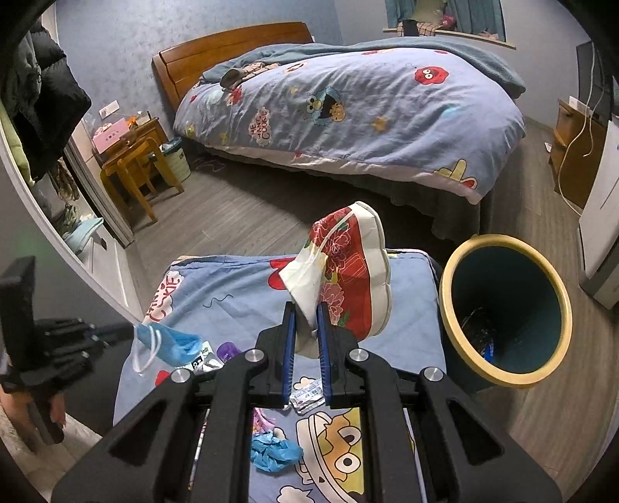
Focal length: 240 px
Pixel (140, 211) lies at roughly 129.6 cm from the camera.
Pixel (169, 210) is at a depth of 119.2 cm.
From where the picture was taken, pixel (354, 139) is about 54.1 cm away.
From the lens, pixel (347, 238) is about 13.1 cm away.
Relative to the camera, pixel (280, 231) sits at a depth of 85.0 cm.
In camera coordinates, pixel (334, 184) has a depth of 97.4 cm.
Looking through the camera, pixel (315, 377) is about 27.9 cm away.
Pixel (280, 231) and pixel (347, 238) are 73.1 cm apart.
